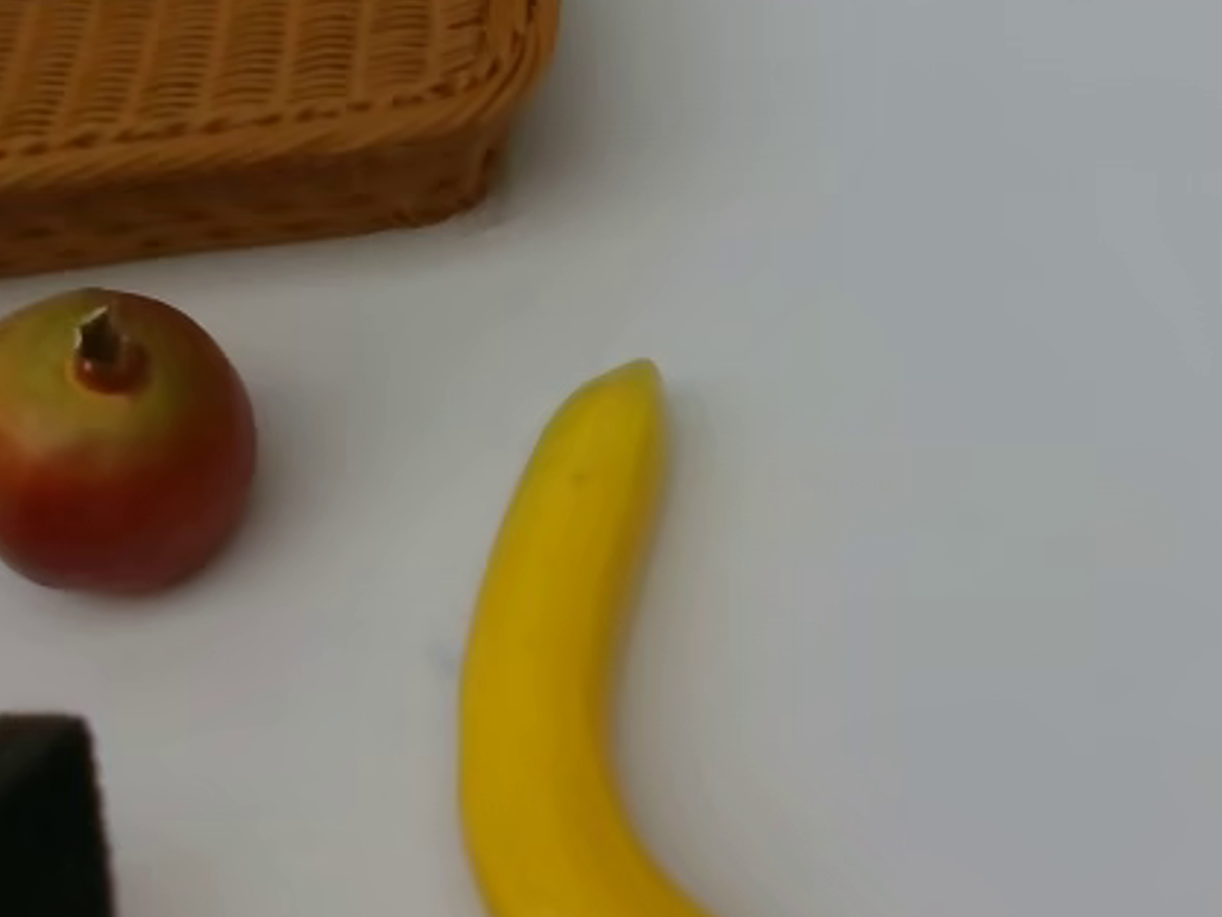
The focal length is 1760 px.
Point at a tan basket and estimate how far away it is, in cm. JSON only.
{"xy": [241, 13], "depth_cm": 62.1}
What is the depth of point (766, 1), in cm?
59.5
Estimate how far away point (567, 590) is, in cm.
41.7
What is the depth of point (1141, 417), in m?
0.458
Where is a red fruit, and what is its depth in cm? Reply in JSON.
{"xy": [98, 437], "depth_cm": 41.1}
